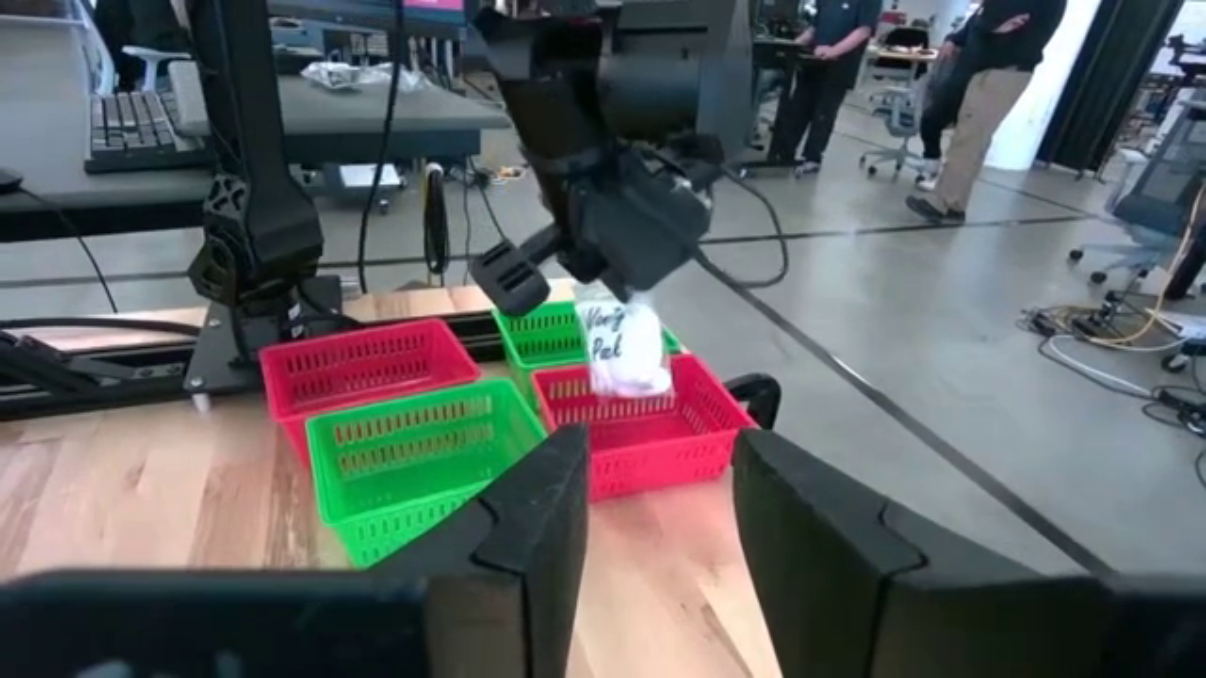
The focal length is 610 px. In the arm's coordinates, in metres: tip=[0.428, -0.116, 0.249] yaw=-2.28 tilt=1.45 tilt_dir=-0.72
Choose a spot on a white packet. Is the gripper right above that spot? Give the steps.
White packet: at (622, 326)
Going straight down, the gripper lands: below the image
Gap right in the image ≈ 0.012 m
Gap up in the image ≈ 0.331 m
Image right, in the arm's axes = (cos(yaw), sin(yaw)) = (cos(-2.28), sin(-2.28)) = (-0.651, -0.759)
Image up, in the arm's axes = (-sin(yaw), cos(yaw)) = (0.759, -0.651)
Move = gap right × image right + gap up × image up = 0.012 × (-0.651, -0.759) + 0.331 × (0.759, -0.651) = (0.243, -0.225) m
Target = tip + move = (0.428, -0.116) + (0.243, -0.225) = (0.671, -0.341) m
Distance to move = √(0.243² + (-0.225)²) = 0.331 m
Lined up (within 0.02 m)? 0.331 ≥ 0.02, so no
